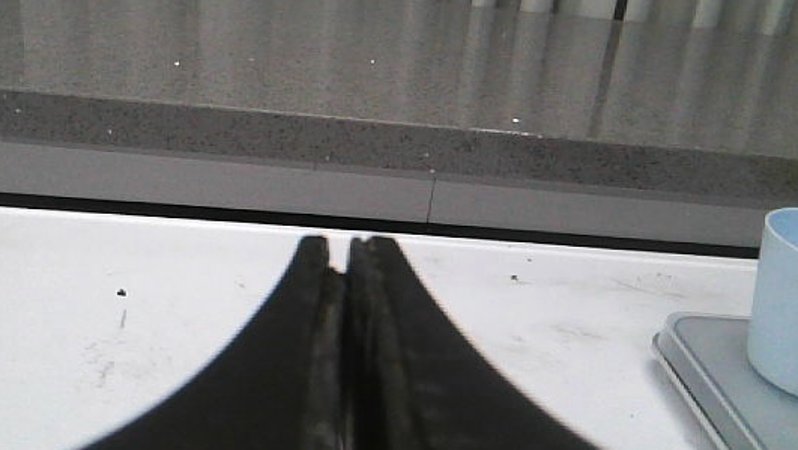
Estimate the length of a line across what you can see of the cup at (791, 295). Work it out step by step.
Real span ≈ 9.8 cm
Edges: (791, 208), (791, 392)
Apparent span = 392 − 208 = 184 px
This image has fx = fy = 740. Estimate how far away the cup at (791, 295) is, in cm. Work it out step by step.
Depth = focal length × real span / apparent span = 740 × 9.8 / 184 = 39.4 cm
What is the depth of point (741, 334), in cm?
44.3
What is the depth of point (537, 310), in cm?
51.6
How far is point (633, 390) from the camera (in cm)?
44.4
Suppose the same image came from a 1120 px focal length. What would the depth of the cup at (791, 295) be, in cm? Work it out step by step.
Depth = focal length × real span / apparent span = 1120 × 9.8 / 184 = 59.7 cm
